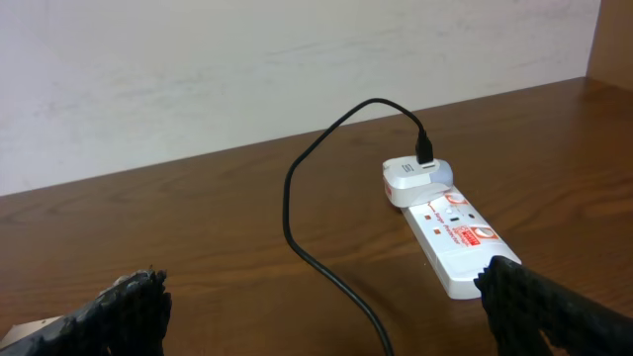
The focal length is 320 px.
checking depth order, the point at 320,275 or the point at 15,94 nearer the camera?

The point at 320,275

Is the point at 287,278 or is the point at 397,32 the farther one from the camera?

The point at 397,32

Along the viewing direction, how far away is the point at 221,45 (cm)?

52.6 centimeters

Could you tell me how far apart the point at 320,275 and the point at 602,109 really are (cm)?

51.1 centimeters

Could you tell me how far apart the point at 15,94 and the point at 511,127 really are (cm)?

81.7 centimeters

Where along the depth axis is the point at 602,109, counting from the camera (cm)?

48.8 centimeters

